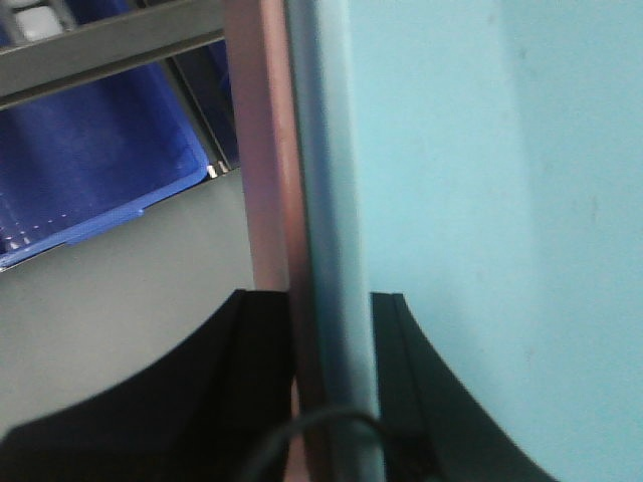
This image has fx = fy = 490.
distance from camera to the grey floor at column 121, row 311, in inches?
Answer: Along the camera's viewing axis, the grey floor at column 121, row 311 is 39.8 inches out.
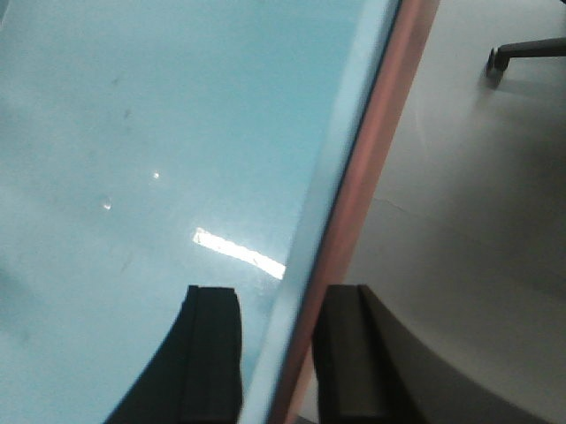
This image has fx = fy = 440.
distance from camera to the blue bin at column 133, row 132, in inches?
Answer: Along the camera's viewing axis, the blue bin at column 133, row 132 is 8.9 inches out.
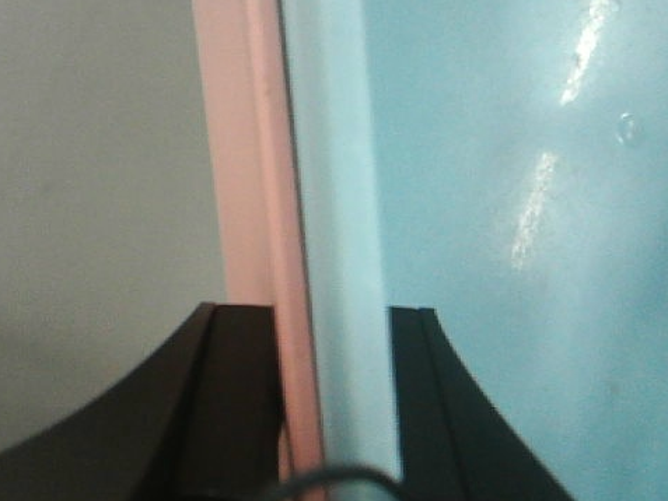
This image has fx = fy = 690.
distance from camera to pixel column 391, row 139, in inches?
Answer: Along the camera's viewing axis, pixel column 391, row 139 is 7.8 inches out.
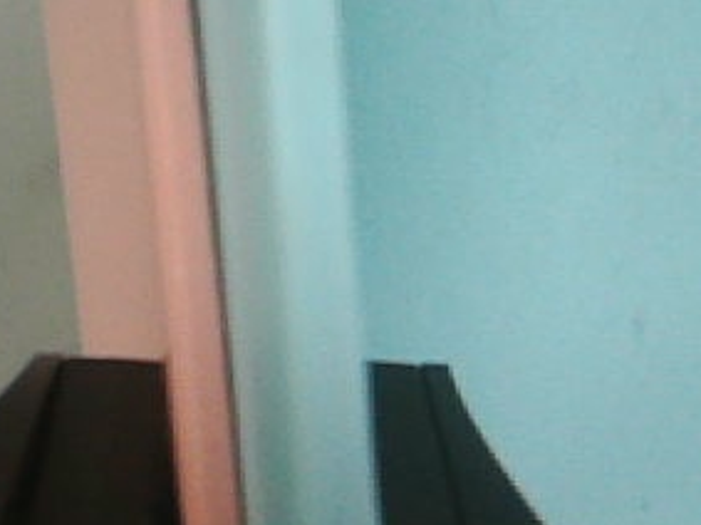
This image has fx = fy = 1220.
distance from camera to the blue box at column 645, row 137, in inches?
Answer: Along the camera's viewing axis, the blue box at column 645, row 137 is 8.5 inches out.
